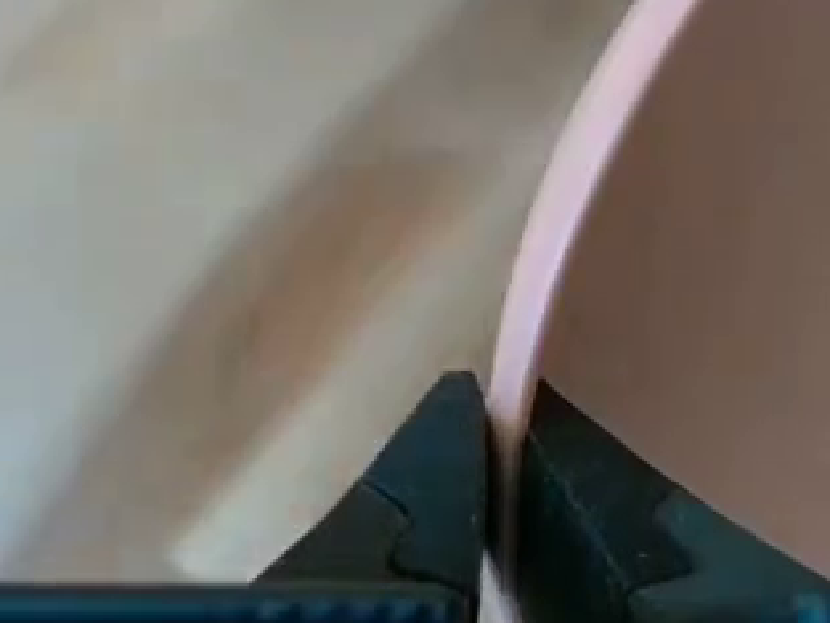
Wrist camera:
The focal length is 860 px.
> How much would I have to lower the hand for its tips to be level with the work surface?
About 12.7 cm.
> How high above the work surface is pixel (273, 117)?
About 0.0 cm.
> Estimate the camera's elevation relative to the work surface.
About 23.0 cm.
